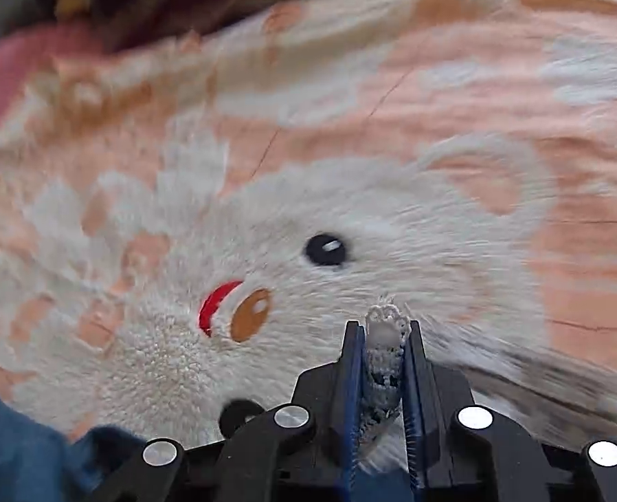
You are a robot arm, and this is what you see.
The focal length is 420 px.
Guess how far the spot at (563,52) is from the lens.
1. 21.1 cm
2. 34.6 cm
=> 2. 34.6 cm
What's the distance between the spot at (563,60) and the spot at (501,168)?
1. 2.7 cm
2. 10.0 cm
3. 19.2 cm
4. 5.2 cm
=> 3. 19.2 cm
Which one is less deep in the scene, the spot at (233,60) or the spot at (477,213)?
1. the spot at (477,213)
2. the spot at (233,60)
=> 1. the spot at (477,213)
